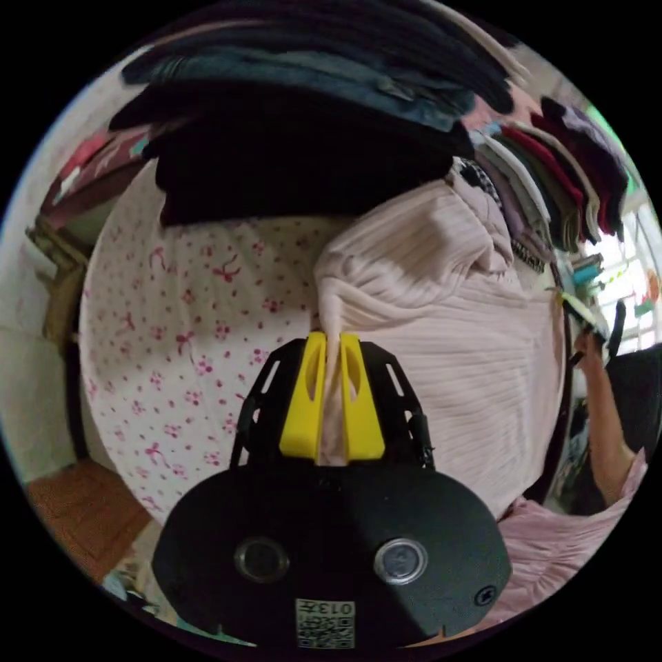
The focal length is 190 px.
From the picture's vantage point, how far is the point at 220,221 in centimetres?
19.4

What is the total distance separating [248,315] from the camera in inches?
7.44

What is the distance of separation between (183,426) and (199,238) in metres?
0.214

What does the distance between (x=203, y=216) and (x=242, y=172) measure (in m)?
0.079

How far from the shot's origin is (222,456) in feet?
0.521

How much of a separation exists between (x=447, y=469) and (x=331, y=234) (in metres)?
0.356

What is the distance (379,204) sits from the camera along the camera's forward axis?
0.225 metres

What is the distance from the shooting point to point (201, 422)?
0.523 ft

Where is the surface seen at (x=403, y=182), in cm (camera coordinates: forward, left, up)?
(19.3, -9.0, 19.8)

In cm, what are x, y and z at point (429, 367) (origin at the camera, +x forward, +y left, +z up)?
(22.4, -12.2, -3.9)

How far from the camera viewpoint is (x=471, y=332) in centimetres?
25.3

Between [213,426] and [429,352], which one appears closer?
[213,426]

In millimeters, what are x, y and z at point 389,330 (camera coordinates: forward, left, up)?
(224, -68, 7)

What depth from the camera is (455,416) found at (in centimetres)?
22.2

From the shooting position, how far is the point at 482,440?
0.746ft

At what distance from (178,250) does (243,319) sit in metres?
0.129

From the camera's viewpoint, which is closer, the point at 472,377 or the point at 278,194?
the point at 278,194

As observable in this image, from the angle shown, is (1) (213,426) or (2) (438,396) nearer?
(1) (213,426)

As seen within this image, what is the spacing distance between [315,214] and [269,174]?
0.083m

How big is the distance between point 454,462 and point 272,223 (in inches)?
15.97

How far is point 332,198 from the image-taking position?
20.3 cm
